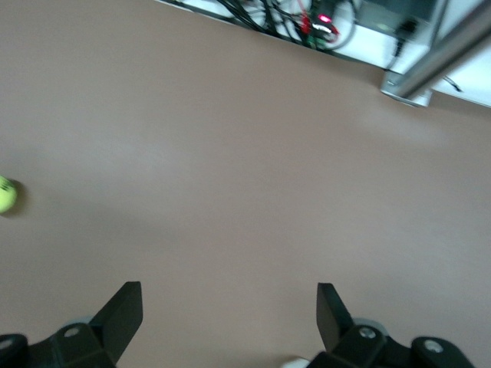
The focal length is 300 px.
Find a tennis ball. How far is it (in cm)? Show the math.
Position in the image: (8, 189)
Opposite edges: (8, 179), (8, 209)
Apparent size = 209 - 179 = 30 px
True size ~ 5.1 cm
Distance from the camera = focal length * true size / apparent size = 300 * 5.1 / 30 = 51.0 cm
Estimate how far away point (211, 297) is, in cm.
50.5
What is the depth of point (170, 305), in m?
0.506
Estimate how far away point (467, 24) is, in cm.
30.5
